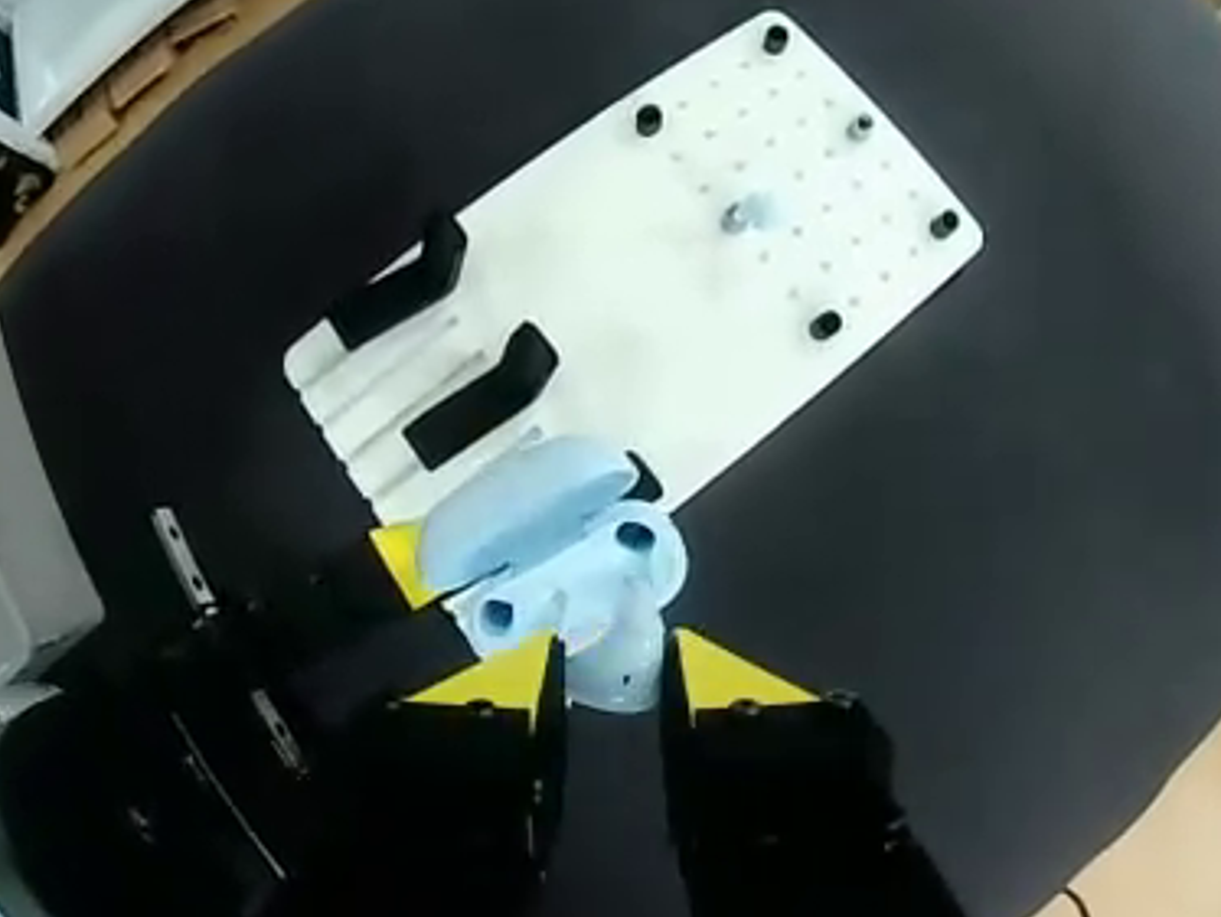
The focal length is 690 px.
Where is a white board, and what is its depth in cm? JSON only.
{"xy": [680, 318], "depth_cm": 29.0}
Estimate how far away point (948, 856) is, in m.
0.264
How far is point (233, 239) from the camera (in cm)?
29.7
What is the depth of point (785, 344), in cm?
28.9
